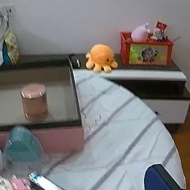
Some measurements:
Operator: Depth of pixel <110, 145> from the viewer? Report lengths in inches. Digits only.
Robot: 13.2
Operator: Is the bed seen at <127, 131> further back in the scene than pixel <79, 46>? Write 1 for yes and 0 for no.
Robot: 0
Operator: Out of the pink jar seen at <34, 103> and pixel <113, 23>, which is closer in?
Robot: pink jar seen at <34, 103>
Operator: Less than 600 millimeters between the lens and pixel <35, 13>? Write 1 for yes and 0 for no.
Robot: 0
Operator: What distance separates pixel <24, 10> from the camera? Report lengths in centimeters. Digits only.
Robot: 138.3
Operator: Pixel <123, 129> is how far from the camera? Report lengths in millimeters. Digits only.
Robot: 370
